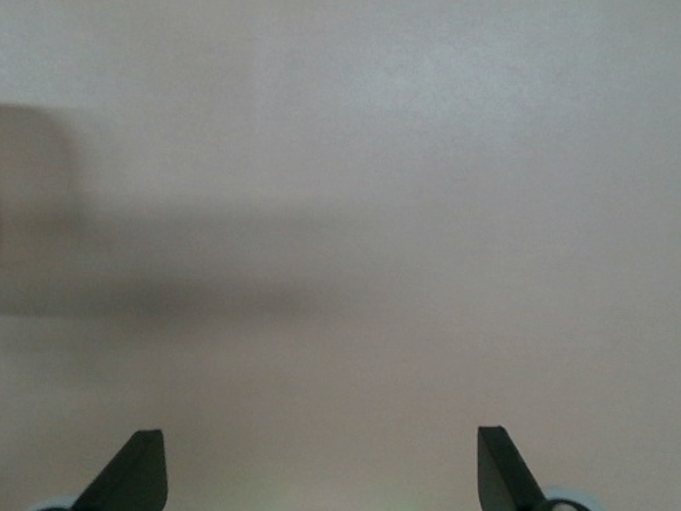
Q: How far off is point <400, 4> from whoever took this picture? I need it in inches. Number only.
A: 22.9
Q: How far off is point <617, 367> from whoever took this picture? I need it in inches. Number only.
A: 26.4
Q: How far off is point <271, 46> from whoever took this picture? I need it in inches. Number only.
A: 23.5
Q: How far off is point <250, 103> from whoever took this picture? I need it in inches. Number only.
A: 24.1
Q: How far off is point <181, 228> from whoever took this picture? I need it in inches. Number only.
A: 25.5
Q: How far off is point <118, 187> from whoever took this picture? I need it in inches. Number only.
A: 25.2
